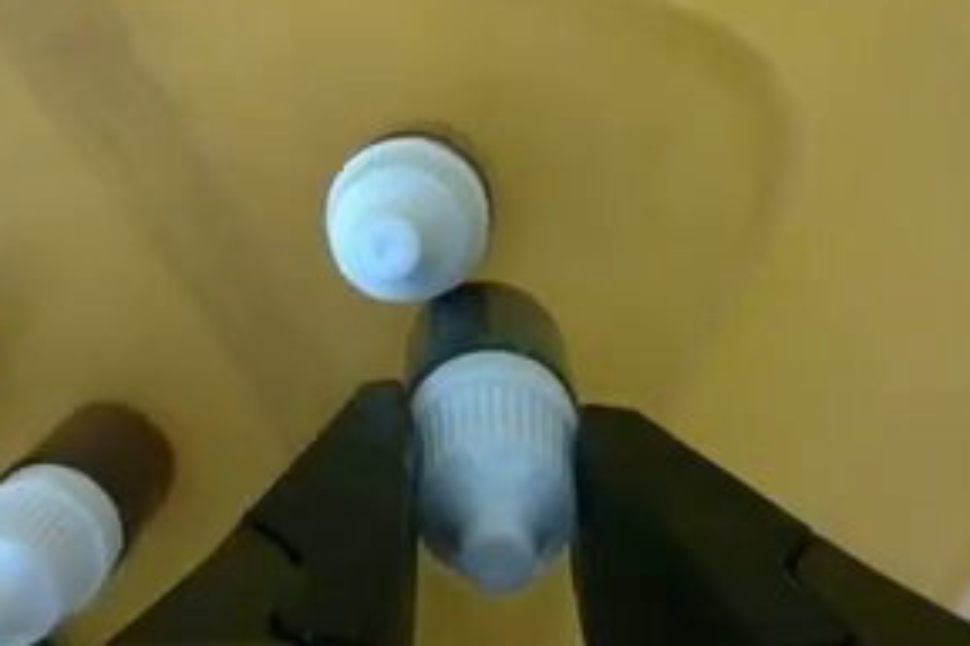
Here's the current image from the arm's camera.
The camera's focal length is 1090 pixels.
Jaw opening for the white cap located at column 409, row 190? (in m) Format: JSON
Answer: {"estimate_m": 0.019}
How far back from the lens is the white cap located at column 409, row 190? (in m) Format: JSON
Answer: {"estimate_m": 0.124}
